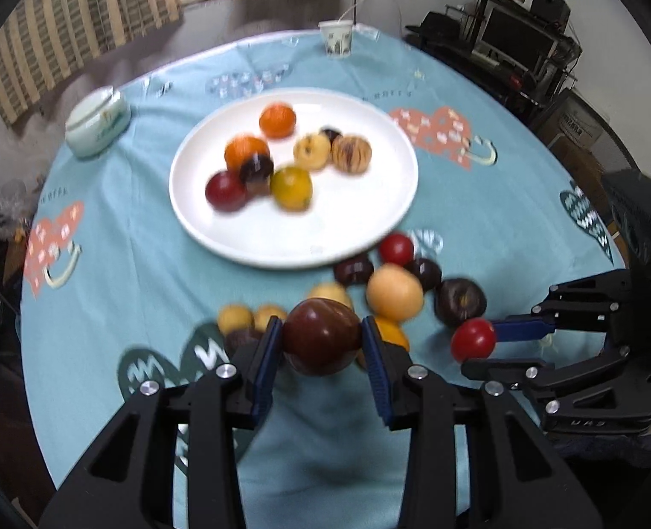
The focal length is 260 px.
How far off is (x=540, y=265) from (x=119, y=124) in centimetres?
63.9

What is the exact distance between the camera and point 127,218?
0.229m

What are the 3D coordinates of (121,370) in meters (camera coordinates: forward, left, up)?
(0.165, 0.179, -0.096)

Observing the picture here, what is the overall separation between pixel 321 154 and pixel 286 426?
0.238 metres

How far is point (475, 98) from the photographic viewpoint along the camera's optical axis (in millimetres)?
370

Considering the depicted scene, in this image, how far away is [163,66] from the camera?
0.675 metres

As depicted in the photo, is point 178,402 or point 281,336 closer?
point 178,402

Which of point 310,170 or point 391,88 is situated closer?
point 310,170

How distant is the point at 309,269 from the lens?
0.717 ft

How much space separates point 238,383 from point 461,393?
0.242 ft

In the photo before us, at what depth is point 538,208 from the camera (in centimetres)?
26.8

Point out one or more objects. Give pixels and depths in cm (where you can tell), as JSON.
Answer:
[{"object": "pale green lidded container", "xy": [98, 123]}, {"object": "white plate", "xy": [364, 224], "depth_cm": 23.3}, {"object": "dark brown-red fruit", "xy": [321, 337], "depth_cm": 11.0}, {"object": "light blue patterned cloth", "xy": [513, 249], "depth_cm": 24.0}, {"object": "paper cup", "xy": [338, 37], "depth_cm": 37.4}]

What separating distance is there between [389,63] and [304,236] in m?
0.452

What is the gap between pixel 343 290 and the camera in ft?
0.593

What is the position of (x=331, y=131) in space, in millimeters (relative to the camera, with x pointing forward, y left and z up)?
(254, -7, 141)

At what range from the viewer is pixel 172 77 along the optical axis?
0.385 meters

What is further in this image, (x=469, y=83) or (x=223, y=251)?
(x=469, y=83)

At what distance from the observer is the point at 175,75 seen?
0.388m
